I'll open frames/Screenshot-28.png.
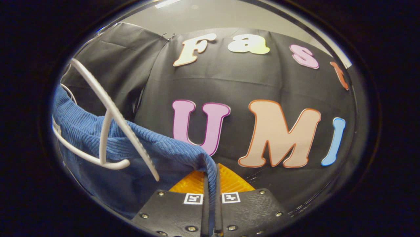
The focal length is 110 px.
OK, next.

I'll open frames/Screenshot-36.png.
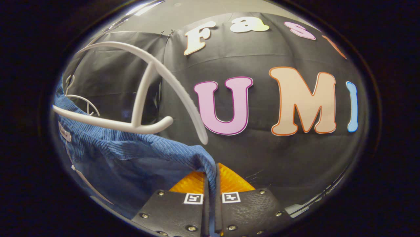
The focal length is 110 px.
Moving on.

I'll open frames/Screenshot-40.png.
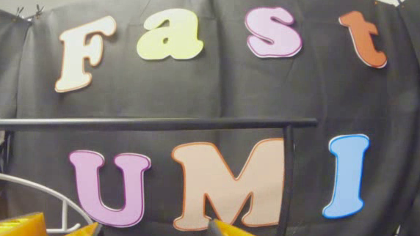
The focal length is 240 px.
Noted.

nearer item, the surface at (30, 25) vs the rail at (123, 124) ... rail at (123, 124)
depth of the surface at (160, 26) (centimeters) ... 81.4
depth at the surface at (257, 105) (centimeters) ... 70.9
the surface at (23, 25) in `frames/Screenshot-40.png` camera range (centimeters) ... 88.8
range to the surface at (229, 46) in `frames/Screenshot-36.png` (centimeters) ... 40.5
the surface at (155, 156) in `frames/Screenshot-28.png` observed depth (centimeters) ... 11.7
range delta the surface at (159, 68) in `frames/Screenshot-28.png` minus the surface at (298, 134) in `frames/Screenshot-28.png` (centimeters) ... 33.3
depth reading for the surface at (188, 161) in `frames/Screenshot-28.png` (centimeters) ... 10.3
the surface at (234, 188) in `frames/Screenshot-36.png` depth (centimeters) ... 7.4
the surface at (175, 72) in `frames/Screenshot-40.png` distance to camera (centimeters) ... 75.2
